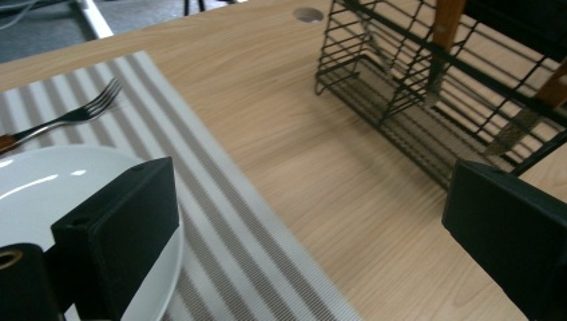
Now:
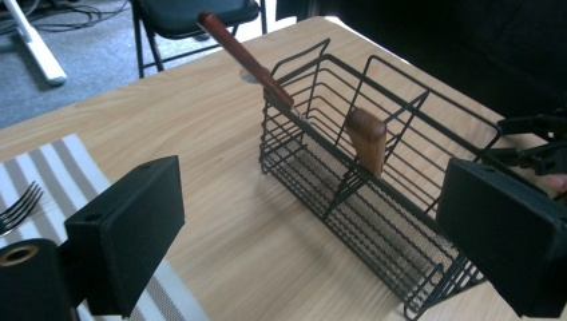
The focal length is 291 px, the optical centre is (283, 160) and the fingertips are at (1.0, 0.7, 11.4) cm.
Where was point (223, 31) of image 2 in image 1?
out of view
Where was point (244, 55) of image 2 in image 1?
out of view
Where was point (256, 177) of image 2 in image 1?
[309, 97]
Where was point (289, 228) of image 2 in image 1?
[341, 140]
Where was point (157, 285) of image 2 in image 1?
[218, 171]
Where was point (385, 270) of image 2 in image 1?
[441, 177]
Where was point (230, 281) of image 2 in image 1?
[286, 175]
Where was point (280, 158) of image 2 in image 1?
[338, 78]
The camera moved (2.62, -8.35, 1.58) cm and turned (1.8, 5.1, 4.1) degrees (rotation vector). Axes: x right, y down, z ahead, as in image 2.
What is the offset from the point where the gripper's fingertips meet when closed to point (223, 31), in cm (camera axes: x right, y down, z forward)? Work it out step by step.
Match in image 1: out of view, so can't triangulate
Depth by eye ≈ 18.3 cm
Right of the camera = (x - centre x) · depth / focal length = (223 - 283) · 18.3 / 291 = -3.8 cm
Down from the camera = (y - centre y) · depth / focal length = (31 - 160) · 18.3 / 291 = -8.1 cm
Offset = (right, down, depth) - fingertips = (-3.8, -8.1, 18.3) - (1.0, 0.7, 11.4) = (-4.8, -8.8, 6.9) cm
Would closing now pinch that exact spot? no
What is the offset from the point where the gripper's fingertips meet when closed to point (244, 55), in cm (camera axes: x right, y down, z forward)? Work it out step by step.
Match in image 1: out of view, so can't triangulate
Depth by eye ≈ 19.9 cm
Right of the camera = (x - centre x) · depth / focal length = (244 - 283) · 19.9 / 291 = -2.7 cm
Down from the camera = (y - centre y) · depth / focal length = (55 - 160) · 19.9 / 291 = -7.2 cm
Offset = (right, down, depth) - fingertips = (-2.7, -7.2, 19.9) - (1.0, 0.7, 11.4) = (-3.7, -7.9, 8.5) cm
Would closing now pinch that exact spot? no
